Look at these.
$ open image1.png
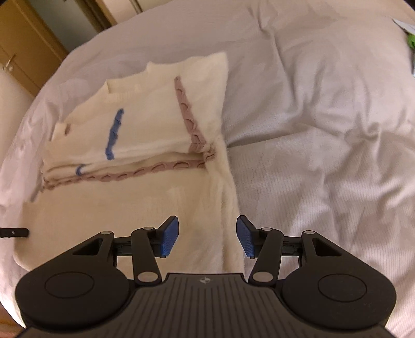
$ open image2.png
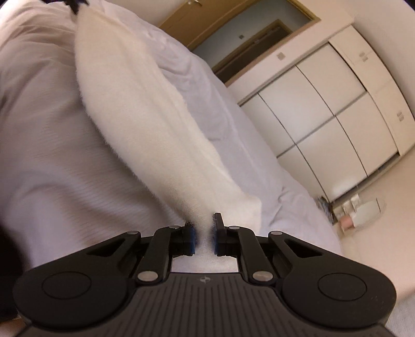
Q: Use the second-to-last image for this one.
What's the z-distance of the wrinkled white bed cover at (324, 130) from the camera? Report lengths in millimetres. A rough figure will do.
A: 201
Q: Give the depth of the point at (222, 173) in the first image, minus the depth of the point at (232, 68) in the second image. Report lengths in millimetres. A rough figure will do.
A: -2893
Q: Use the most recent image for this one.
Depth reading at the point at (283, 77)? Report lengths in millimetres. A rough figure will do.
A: 1949
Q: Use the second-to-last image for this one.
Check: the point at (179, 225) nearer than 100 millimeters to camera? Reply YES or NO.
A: NO
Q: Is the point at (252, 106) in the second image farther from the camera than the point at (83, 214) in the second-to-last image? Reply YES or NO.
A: YES
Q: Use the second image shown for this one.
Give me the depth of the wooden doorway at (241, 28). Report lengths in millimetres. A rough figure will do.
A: 2721
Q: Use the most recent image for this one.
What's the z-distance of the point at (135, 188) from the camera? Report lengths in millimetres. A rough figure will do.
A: 196
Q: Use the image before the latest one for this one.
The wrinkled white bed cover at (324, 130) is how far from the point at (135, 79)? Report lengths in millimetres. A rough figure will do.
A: 388
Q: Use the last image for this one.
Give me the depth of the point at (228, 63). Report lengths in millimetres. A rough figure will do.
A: 3065
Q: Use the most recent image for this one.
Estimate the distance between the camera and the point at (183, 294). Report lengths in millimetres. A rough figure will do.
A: 49
